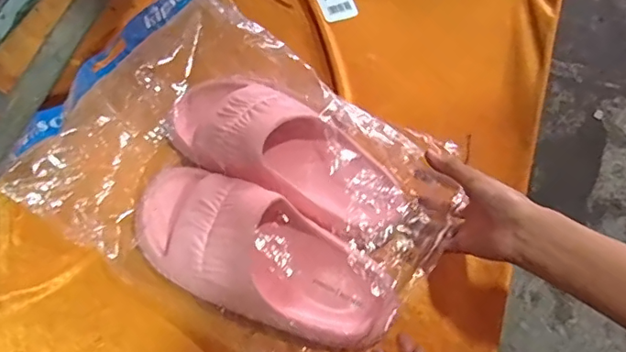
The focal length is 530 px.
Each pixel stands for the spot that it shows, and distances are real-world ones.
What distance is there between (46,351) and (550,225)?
46.0 centimetres

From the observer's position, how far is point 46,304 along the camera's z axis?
518 mm

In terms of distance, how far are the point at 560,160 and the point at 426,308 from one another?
948mm

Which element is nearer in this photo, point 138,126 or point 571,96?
point 138,126

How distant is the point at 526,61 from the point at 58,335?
58.9cm

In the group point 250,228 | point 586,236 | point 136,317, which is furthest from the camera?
point 136,317

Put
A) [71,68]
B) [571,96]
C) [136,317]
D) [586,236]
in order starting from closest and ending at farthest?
[586,236] → [136,317] → [71,68] → [571,96]

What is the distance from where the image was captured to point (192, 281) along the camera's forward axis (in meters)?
0.50

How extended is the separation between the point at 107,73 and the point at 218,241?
0.22 m

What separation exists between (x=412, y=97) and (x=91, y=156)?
366 millimetres

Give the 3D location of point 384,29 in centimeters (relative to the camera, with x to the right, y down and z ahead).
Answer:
(9.2, -18.8, 66.5)

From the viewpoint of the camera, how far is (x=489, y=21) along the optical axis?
67.4 cm

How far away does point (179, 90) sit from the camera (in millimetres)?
562

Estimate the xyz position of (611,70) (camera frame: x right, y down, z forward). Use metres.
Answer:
(0.815, -0.290, 1.434)

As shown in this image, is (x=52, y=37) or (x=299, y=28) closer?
(x=52, y=37)

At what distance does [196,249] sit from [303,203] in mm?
112

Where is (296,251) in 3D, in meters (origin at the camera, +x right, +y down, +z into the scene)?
(-0.016, 0.073, 0.516)

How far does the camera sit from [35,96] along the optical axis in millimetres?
490

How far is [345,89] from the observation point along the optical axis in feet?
2.07

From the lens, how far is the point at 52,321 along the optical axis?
1.684 ft

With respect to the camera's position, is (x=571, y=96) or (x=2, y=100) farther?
(x=571, y=96)

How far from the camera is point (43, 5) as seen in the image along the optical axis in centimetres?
65.7

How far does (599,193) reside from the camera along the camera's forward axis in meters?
1.30
